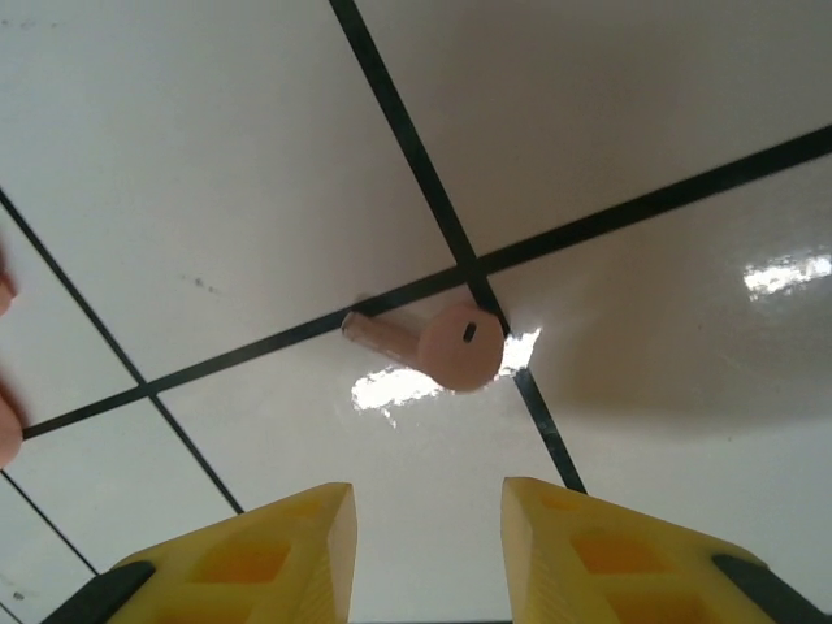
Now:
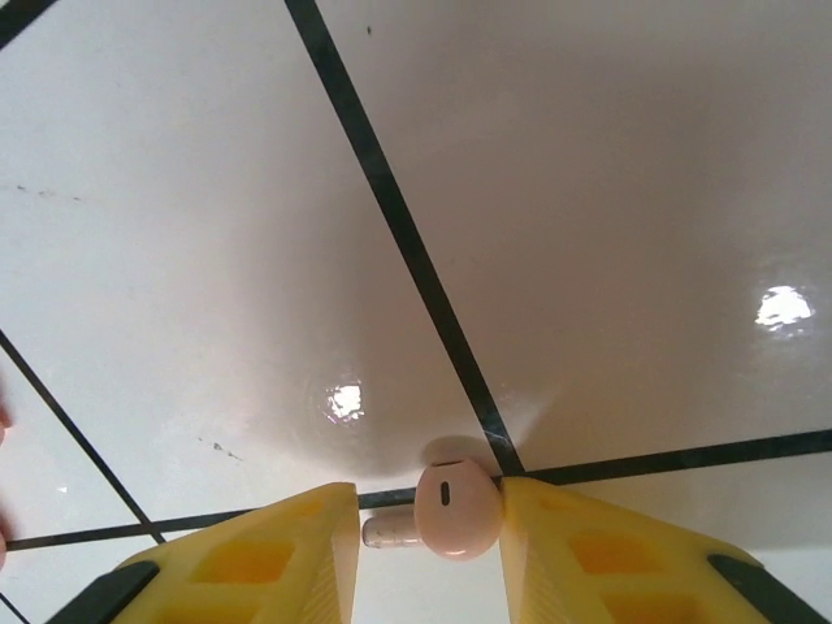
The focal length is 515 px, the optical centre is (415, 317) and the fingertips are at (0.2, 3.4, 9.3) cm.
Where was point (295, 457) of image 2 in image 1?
[275, 289]
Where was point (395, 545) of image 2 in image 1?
[377, 350]
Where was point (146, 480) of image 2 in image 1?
[140, 335]
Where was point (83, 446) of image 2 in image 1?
[84, 309]
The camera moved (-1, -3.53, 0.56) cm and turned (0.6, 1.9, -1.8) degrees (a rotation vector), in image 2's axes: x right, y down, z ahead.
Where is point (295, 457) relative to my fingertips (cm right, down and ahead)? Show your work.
Match in image 1: (275, 289)
Lens distortion: small
Without the rotation = (275, 289) rotated by (-0.6, -1.9, 1.8) degrees = (257, 289)
Parallax in y = 289 - 457 = -168 px
Pixels from centre = 289 - 317 = -28 px
Depth = (focal length · move down - pixels from centre · move ahead) / parallax = (515 · (-3.53) - (-28) · 0.56) / (-168) = (-1817.95 - (-15.68)) / (-168) = -1802.27 / (-168) = 10.7 cm
Right of the camera = (x - centre x) · depth / focal length = (295 - 415) · 10.7 / 515 = -2.5 cm
Down from the camera = (y - centre y) · depth / focal length = (457 - 317) · 10.7 / 515 = 2.9 cm
From the fingertips = (right, down, depth) - fingertips = (-2.5, 2.9, 10.7) - (0.2, 3.4, 9.3) = (-2.7, -0.5, 1.4) cm
Is that point where the fingertips would close? maybe
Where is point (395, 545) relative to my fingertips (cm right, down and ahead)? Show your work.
Match in image 1: (377, 350)
Lens distortion: small
Without the rotation = (377, 350) rotated by (-0.6, -1.9, 1.8) degrees = (359, 354)
Parallax in y = 354 - 545 = -191 px
Pixels from centre = 354 - 317 = 37 px
Depth = (focal length · move down - pixels from centre · move ahead) / parallax = (515 · (-3.53) - 37 · 0.56) / (-191) = (-1817.95 - 20.72) / (-191) = -1838.67 / (-191) = 9.6 cm
Right of the camera = (x - centre x) · depth / focal length = (395 - 415) · 9.6 / 515 = -0.4 cm
Down from the camera = (y - centre y) · depth / focal length = (545 - 317) · 9.6 / 515 = 4.3 cm
From the fingertips = (right, down, depth) - fingertips = (-0.4, 4.3, 9.6) - (0.2, 3.4, 9.3) = (-0.6, 0.9, 0.3) cm
Is that point where the fingertips would close? yes
